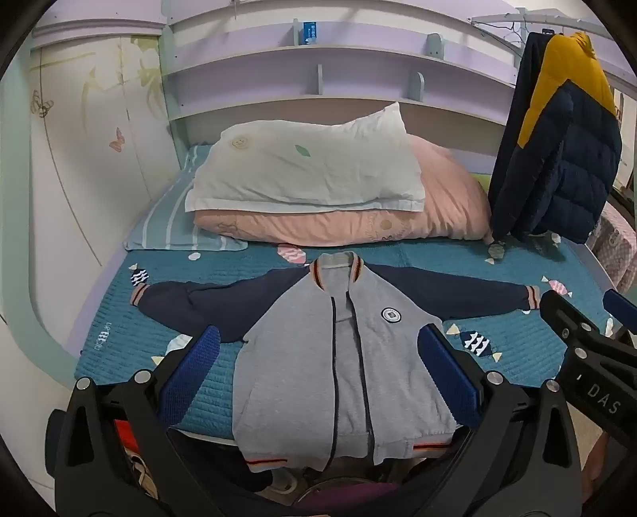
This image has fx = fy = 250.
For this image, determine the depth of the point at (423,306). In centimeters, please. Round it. ~57 cm
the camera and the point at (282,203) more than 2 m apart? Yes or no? no
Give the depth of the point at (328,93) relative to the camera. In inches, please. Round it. ~37 in
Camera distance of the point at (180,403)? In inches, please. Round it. ~3 in
